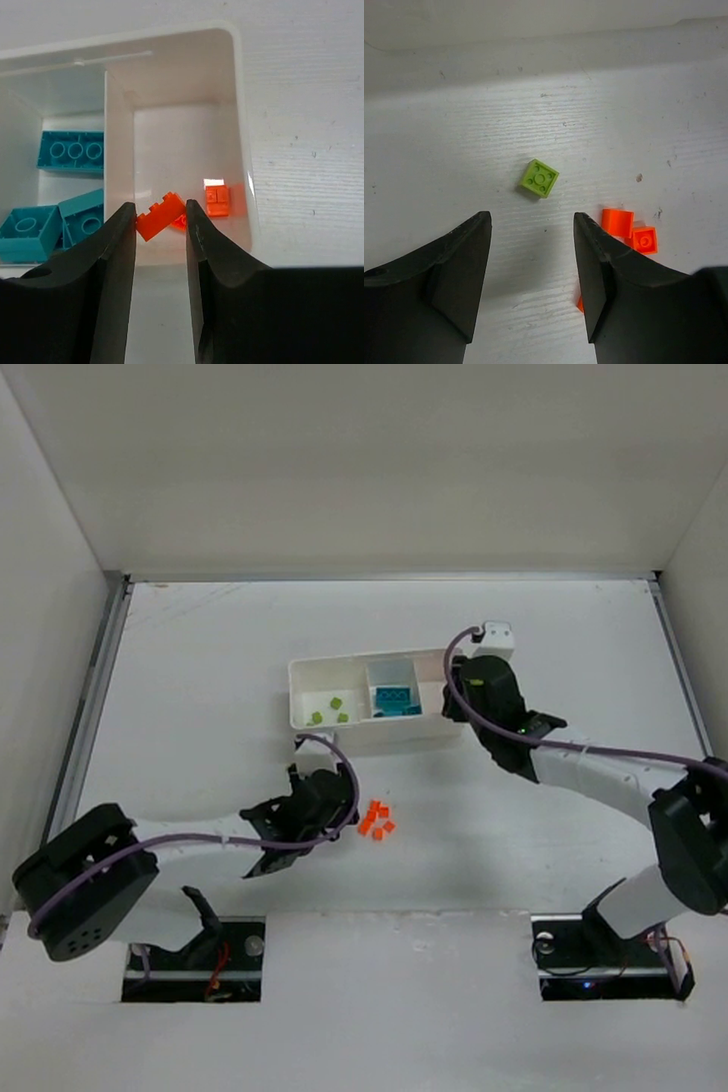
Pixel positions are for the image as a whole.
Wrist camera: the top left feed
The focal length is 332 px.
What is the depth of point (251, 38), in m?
0.285
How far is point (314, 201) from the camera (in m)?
0.247
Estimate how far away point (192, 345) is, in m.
0.241
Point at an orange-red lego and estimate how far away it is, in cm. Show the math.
Pixel: (163, 212)
Edge pixels: (152, 205), (167, 226)
Size in the image = sqrt((167 - 152)^2 + (226 - 205)^2) = 26 px
Real size ≈ 1.1 cm
Distance from the camera = focal length * real size / size in the image = 332 * 1.1 / 26 = 14.0 cm
